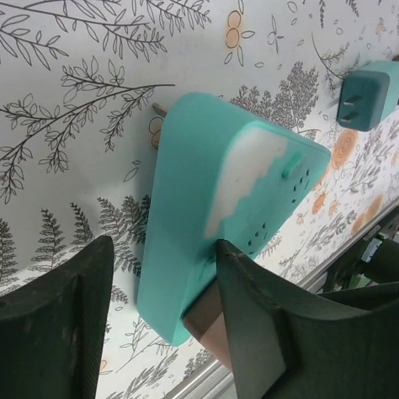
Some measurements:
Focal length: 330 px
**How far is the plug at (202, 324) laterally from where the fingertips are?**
Just about 1.9 cm to the right.

